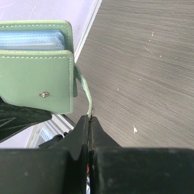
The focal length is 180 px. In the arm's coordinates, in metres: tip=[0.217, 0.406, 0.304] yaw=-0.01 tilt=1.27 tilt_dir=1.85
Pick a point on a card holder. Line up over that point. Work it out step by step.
Card holder: pixel (27, 78)
Going straight down, the gripper lands at: (187, 136)
Gap right in the image: about -0.020 m
Gap up in the image: about 0.030 m
Image right, in the arm's axes = (cos(yaw), sin(yaw)) = (cos(-0.01), sin(-0.01)) = (1.000, -0.010)
Image up, in the arm's axes = (-sin(yaw), cos(yaw)) = (0.010, 1.000)
Move = gap right * image right + gap up * image up = -0.020 * (1.000, -0.010) + 0.030 * (0.010, 1.000) = (-0.020, 0.030) m
New position = tip + move = (0.217, 0.406) + (-0.020, 0.030) = (0.197, 0.436) m
Distance to move = sqrt((-0.020)^2 + 0.030^2) = 0.036 m
Lined up before moving (within 0.02 m)? 0.036 >= 0.02, so no
